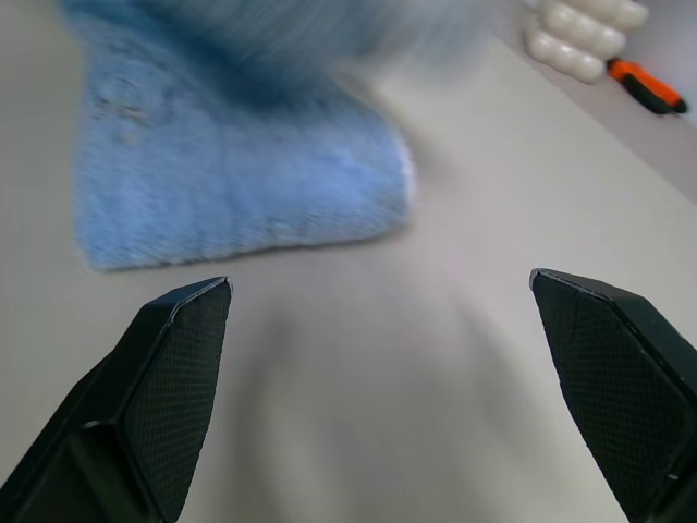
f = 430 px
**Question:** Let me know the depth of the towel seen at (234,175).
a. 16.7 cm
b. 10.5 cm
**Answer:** a

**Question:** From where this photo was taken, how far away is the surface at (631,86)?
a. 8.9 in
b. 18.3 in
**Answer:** b

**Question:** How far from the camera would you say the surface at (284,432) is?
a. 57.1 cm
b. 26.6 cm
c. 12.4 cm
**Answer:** c

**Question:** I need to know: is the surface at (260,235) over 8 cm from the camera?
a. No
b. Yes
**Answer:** b

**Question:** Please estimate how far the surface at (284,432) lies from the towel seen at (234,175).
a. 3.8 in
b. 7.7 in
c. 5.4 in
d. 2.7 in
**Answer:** a

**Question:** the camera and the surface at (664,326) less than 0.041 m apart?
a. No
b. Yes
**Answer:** a

